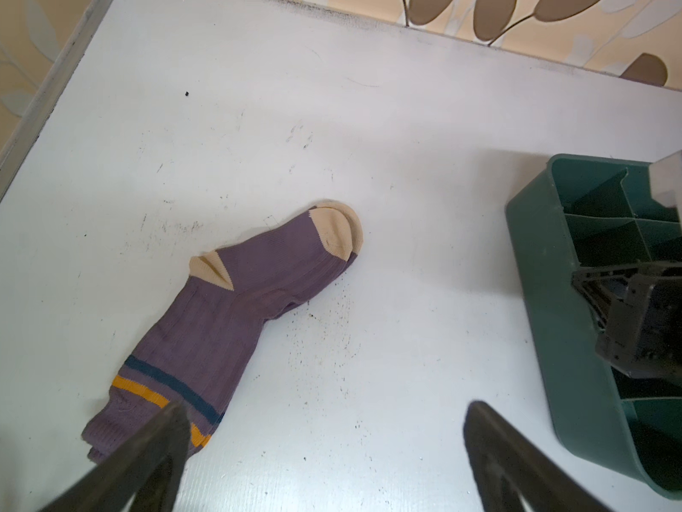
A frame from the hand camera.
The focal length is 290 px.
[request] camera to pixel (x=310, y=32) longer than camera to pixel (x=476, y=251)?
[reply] Yes
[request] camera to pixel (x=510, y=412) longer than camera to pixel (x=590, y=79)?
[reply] No
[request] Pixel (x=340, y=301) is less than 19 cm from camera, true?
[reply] No
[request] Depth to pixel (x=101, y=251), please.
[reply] 29.4 cm
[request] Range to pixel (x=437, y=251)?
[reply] 36.5 cm
